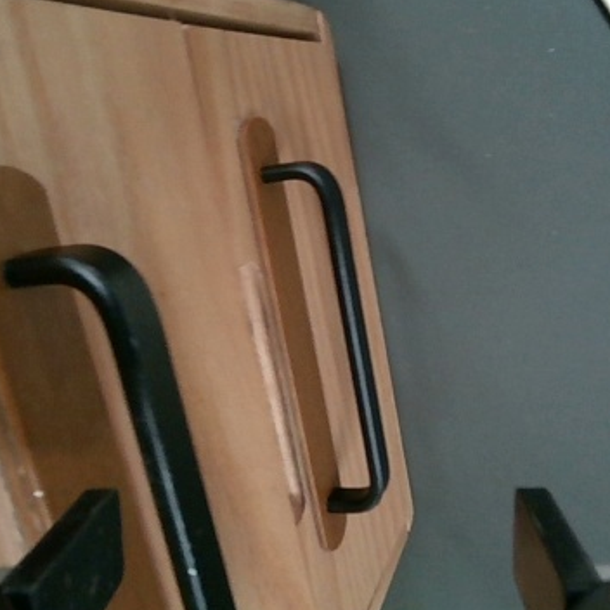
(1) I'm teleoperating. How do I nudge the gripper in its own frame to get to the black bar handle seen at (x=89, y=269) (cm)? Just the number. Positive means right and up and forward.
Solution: -4.9, 5.4, 0.1
